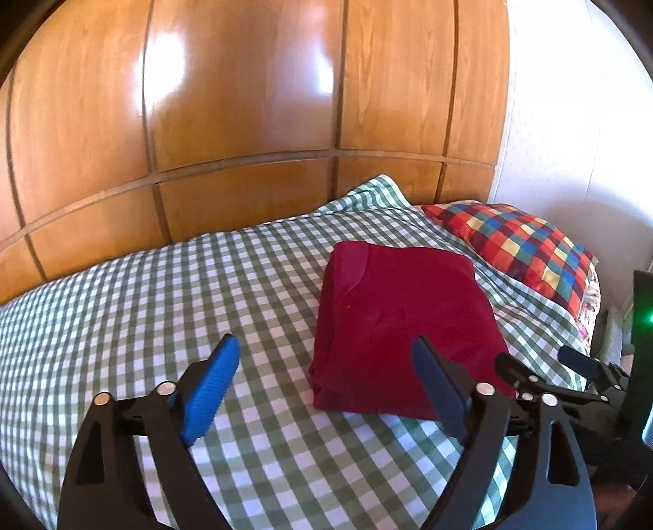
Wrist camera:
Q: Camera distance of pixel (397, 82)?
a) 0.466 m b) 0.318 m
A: a
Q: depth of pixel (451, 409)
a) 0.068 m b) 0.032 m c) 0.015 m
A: a
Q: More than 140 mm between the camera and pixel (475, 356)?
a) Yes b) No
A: a
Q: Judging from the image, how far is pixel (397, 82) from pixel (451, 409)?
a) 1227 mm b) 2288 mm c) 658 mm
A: c
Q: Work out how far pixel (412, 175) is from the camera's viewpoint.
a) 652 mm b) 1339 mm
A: a
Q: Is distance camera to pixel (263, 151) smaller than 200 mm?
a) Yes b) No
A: b
